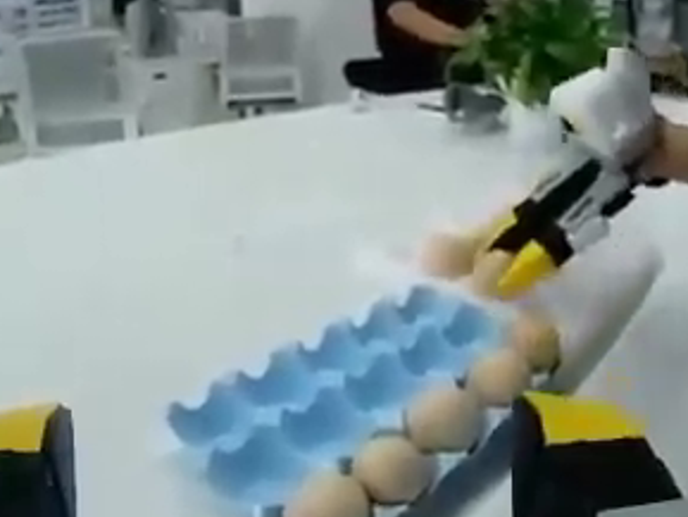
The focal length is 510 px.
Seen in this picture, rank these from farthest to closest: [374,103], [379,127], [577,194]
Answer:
[374,103] > [379,127] > [577,194]

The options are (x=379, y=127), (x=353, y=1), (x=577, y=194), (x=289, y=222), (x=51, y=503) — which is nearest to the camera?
(x=51, y=503)

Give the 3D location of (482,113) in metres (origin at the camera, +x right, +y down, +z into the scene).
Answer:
(0.323, -0.321, 1.097)

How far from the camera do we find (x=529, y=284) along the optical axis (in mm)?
383

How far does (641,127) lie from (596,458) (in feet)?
1.054

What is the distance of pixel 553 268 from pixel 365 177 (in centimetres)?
45.0

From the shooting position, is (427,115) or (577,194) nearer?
(577,194)

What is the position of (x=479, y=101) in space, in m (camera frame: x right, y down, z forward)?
(0.319, -0.348, 1.094)

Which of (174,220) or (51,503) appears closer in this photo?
(51,503)

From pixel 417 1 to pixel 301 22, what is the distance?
195.1cm

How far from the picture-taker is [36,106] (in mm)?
1725

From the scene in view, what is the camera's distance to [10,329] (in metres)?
0.387

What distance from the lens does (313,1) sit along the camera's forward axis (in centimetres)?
321.9

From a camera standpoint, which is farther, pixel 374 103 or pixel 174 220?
pixel 374 103

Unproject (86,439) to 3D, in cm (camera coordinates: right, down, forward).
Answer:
(-16.6, 12.9, 29.3)

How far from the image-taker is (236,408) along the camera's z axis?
12.11 inches

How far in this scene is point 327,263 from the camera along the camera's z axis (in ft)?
1.748

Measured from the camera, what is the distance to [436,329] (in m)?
0.371

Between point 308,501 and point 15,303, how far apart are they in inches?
14.62

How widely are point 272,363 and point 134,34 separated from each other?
11.200ft

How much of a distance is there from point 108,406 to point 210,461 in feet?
0.386

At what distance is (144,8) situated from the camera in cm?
296.0

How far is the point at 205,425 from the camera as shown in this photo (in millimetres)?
292
